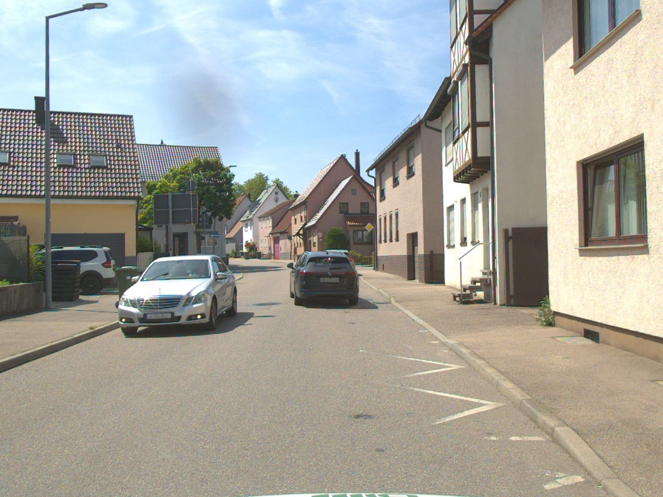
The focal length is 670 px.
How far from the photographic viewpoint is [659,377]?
23.7 feet

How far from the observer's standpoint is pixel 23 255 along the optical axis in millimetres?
17539

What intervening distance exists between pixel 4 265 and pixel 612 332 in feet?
48.5

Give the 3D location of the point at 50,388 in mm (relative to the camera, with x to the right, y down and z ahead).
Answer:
(-3420, 1621, 8173)

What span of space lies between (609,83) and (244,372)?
6294mm

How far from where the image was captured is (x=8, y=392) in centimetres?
794

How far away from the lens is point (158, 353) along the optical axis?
1063 centimetres

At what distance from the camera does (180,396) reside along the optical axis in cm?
721

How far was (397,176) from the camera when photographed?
117 ft

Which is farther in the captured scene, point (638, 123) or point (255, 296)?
point (255, 296)

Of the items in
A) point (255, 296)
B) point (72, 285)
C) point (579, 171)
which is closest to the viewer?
point (579, 171)

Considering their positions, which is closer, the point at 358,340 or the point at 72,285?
the point at 358,340

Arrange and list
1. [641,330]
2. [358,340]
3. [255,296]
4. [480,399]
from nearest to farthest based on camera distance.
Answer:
1. [480,399]
2. [641,330]
3. [358,340]
4. [255,296]

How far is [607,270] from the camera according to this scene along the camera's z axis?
9.76 m

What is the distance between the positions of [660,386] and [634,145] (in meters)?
3.46

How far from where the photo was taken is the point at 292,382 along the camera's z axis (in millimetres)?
7858

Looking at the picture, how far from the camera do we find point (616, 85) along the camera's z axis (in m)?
9.17

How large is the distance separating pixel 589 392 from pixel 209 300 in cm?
848

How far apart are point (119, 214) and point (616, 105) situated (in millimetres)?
27883

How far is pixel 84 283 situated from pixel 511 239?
1503cm

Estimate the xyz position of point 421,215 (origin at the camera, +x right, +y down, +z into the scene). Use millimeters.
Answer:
(3980, -1379, 29616)

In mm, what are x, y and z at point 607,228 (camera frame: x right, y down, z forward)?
(4242, -293, 10337)

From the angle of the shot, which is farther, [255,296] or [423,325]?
[255,296]
